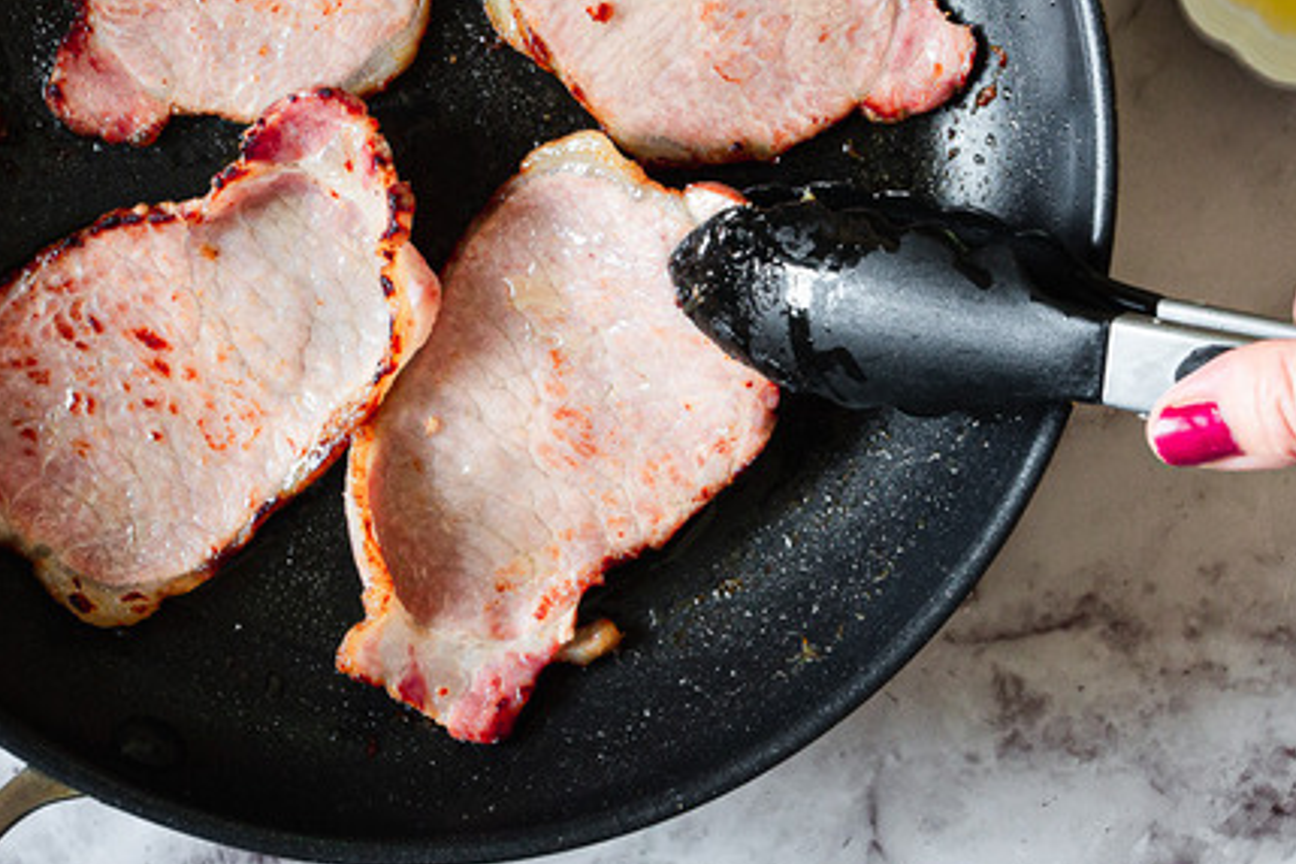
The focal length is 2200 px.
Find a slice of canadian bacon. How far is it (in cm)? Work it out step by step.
Pixel: (539, 436)
Edges: (418, 708), (648, 182)
Size in the image = √((648 − 418)² + (708 − 182)²) = 574 px
Physical size ≈ 12.3 cm
Depth = focal length × physical size ÷ size in the image = 2200 × 12.3 ÷ 574 = 47.1 cm
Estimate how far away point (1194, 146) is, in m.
0.49
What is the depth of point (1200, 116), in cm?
49.0
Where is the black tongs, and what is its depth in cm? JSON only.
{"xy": [947, 309], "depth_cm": 41.6}
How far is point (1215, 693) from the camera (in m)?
0.49
